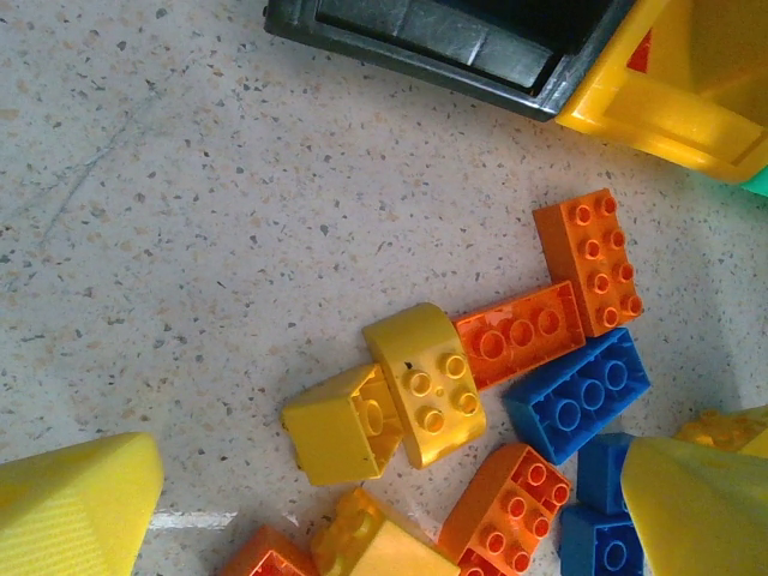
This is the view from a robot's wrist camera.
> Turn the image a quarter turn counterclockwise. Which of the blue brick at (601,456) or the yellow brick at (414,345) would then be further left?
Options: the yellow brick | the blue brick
the yellow brick
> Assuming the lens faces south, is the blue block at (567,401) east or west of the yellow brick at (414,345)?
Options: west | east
west
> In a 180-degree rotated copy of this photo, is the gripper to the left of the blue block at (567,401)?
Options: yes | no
no
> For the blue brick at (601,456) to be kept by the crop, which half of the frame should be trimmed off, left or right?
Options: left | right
left
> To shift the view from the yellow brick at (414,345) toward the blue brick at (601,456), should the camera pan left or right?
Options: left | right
right
